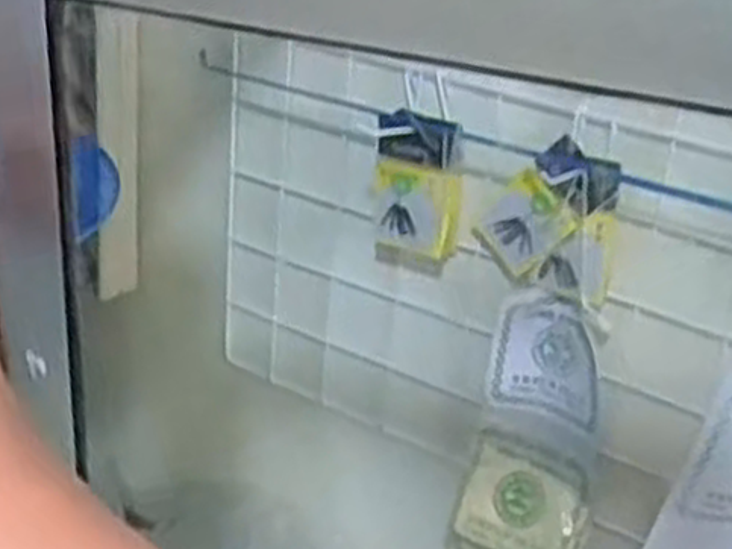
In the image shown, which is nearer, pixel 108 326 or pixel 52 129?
pixel 52 129

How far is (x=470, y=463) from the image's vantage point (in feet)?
2.79

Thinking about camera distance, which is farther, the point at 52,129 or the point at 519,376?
the point at 519,376

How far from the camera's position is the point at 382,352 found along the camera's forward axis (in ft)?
2.88

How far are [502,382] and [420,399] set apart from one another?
2.96 inches

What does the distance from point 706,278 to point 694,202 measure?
0.05 metres

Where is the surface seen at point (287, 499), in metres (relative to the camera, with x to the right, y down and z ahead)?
(-0.064, 0.182, 0.966)

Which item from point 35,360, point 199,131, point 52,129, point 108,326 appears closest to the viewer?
point 52,129

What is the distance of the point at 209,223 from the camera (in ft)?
3.05

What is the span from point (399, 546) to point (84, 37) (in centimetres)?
45.3

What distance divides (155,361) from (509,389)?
324 mm

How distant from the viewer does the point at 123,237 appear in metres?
0.97

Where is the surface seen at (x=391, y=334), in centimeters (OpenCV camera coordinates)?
(1.9, 4.4, 87.1)

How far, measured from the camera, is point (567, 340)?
784mm

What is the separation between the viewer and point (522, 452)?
83.0 centimetres

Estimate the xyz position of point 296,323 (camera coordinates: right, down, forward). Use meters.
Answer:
(-0.054, 0.038, 0.916)

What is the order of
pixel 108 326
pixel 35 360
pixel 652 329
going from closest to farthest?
pixel 35 360
pixel 652 329
pixel 108 326

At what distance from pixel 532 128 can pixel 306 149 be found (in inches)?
7.51

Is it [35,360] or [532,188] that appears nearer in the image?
[35,360]

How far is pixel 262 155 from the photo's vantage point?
882mm

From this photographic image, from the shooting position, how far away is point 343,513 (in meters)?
0.94

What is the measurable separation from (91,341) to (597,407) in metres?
0.44

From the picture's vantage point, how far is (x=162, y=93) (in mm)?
903
